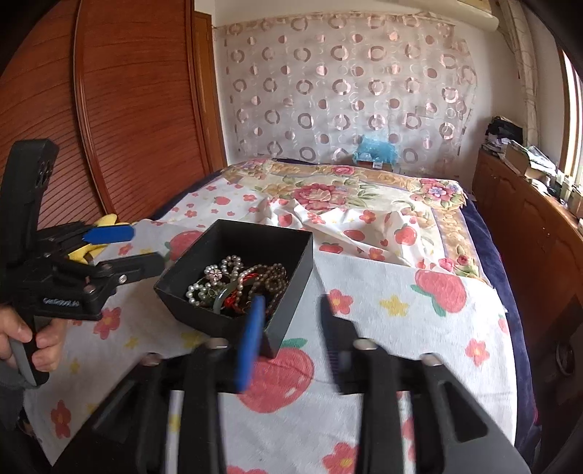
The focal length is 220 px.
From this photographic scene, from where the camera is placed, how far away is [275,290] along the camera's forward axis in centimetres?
21.1

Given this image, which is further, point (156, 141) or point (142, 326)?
point (156, 141)

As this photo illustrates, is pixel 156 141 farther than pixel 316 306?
Yes

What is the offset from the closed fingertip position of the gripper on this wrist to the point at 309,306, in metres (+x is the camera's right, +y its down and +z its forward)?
(0.019, 0.028, 0.103)

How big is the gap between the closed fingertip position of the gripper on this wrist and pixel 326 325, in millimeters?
39

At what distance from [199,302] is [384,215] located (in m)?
0.759

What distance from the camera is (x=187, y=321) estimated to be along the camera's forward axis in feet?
0.670

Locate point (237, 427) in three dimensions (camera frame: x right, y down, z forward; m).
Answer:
(-0.043, 0.147, 0.134)

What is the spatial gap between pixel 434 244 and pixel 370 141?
1345mm

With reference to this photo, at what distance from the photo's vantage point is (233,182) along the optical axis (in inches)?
44.27

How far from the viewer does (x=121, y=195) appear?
744mm

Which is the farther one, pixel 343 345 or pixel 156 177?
pixel 156 177

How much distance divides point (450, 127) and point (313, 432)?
207.3cm

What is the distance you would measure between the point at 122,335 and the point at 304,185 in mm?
1079

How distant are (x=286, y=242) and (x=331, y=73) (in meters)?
1.870

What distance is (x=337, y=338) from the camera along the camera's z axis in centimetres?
8.4

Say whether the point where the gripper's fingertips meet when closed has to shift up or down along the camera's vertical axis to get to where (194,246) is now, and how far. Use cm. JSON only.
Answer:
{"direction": "up", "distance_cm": 3.6}

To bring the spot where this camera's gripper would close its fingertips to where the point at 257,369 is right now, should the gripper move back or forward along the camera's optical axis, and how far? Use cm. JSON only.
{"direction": "forward", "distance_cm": 4.9}

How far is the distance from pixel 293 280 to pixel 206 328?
0.097 metres

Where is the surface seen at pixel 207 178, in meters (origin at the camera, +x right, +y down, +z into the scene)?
(-0.479, -0.388, 1.195)

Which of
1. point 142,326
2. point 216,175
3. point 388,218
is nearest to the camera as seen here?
point 142,326

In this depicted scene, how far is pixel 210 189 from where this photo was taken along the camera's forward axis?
1041 mm

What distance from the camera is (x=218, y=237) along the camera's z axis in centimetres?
27.7

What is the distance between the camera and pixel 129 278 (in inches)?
4.79

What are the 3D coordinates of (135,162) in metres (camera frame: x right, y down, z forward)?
(-0.693, -0.373, 0.778)

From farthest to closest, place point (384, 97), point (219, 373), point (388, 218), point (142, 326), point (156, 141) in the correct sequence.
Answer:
1. point (384, 97)
2. point (156, 141)
3. point (388, 218)
4. point (142, 326)
5. point (219, 373)

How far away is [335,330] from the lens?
0.295ft
